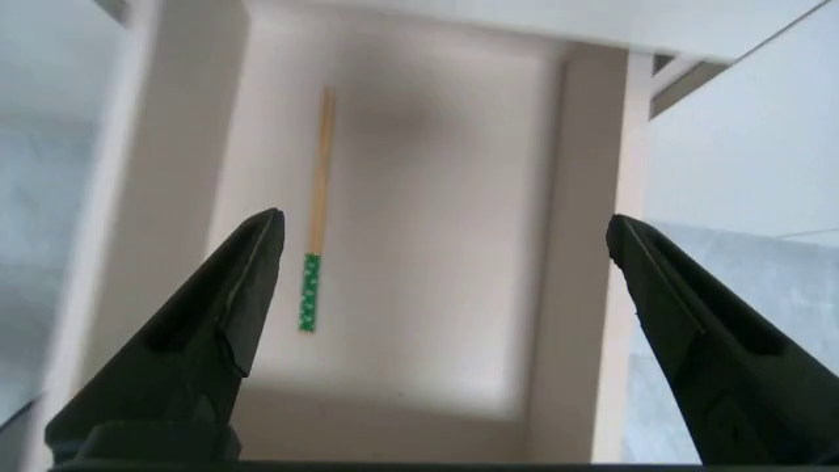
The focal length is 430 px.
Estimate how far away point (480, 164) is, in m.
0.43
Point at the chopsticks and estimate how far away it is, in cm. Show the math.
Position in the image: (316, 209)
Endpoints: (306, 332), (328, 88)
Apparent span = √((328 − 306)² + (332 − 88)²) = 245 px
True span ≈ 23.9 cm
Distance from the camera = focal length × true span ÷ apparent span = 430 × 23.9 ÷ 245 = 41.9 cm
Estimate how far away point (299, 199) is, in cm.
41.9
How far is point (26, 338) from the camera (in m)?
0.73
